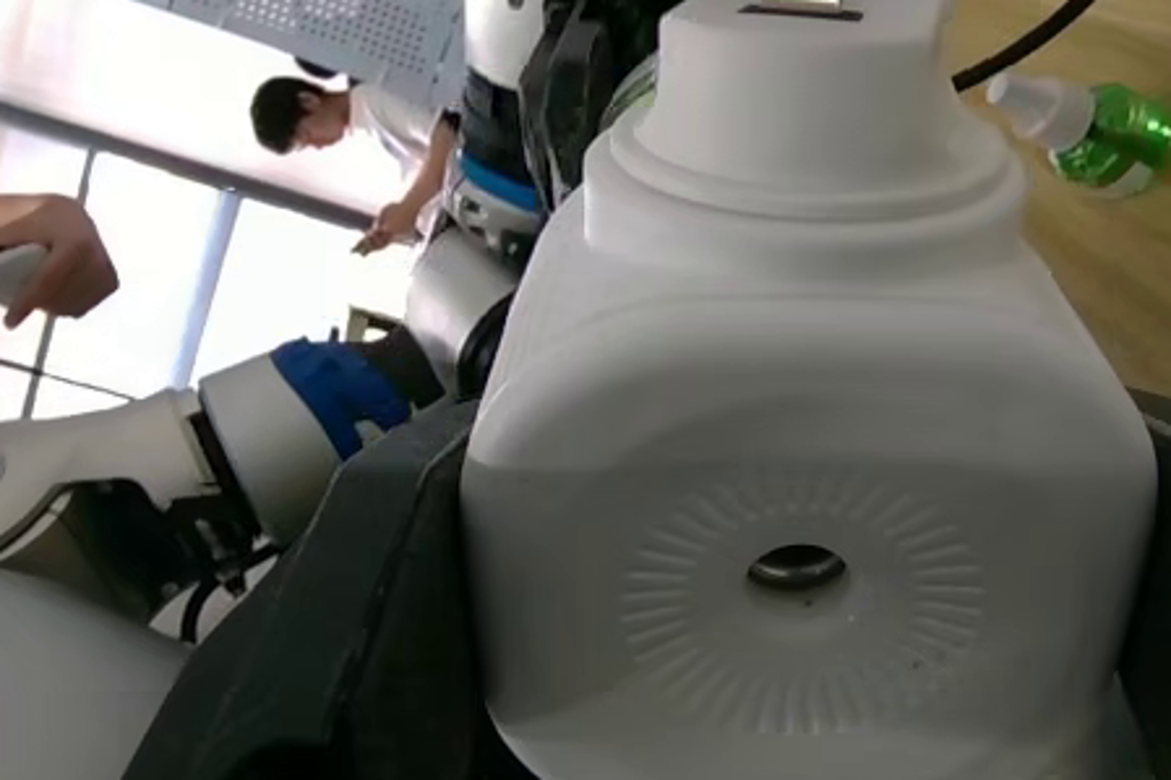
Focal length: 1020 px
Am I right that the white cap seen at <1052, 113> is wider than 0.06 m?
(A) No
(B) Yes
A

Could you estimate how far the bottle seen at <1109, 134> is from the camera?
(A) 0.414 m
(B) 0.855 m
A

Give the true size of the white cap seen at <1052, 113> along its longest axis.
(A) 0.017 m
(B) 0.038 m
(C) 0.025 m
B

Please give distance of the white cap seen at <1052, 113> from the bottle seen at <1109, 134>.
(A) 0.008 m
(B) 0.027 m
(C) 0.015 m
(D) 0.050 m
B

